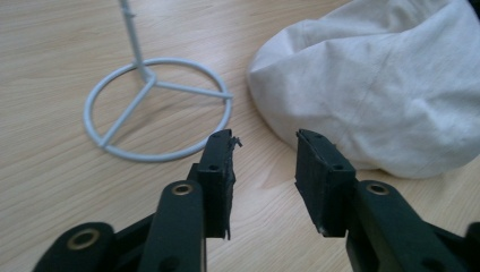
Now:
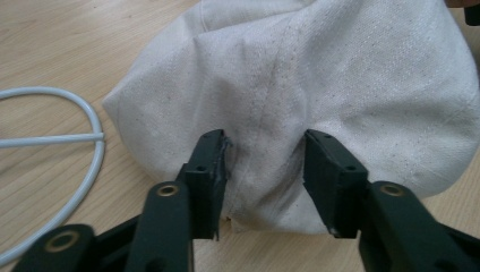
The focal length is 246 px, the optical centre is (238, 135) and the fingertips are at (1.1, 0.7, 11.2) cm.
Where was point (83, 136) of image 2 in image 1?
[219, 94]
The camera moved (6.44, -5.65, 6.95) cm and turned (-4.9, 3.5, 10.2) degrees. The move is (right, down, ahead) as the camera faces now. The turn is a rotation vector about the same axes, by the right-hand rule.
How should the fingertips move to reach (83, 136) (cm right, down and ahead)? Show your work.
Same point in image 1: (219, 94)
Lens distortion: small
Without the rotation = (219, 94) rotated by (4.9, -3.5, -10.2) degrees = (194, 77)
Shift in x = 194 - 83 = 111 px
Pixels from centre = 194 - 238 = -44 px
Depth = (focal length * move right - pixels from centre * move ahead) / shift = (246 * 6.44 - (-44) * 6.95) / 111 = (1584.24 - (-305.8)) / 111 = 1890.04 / 111 = 17.0 cm
Right of the camera: about -10.9 cm
Down from the camera: about 0.1 cm
From the fingertips = (right, down, depth) - fingertips = (-10.9, 0.1, 17.0) - (1.1, 0.7, 11.2) = (-12.0, -0.6, 5.8) cm
Between the fingers? no
